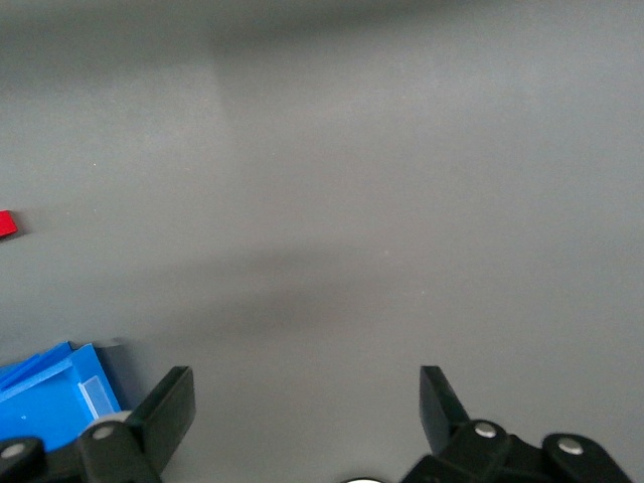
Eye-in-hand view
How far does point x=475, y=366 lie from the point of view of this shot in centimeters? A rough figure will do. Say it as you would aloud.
Sixty-four centimetres
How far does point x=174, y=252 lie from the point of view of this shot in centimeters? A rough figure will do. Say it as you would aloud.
Sixty-one centimetres
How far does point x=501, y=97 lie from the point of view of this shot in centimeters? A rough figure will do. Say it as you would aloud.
Fifty-two centimetres
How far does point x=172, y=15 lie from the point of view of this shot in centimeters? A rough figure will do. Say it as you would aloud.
Fifty-two centimetres
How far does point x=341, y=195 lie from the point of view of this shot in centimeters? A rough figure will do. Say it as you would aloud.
Fifty-seven centimetres
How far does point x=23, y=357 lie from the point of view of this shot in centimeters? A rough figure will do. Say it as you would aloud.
Sixty-eight centimetres
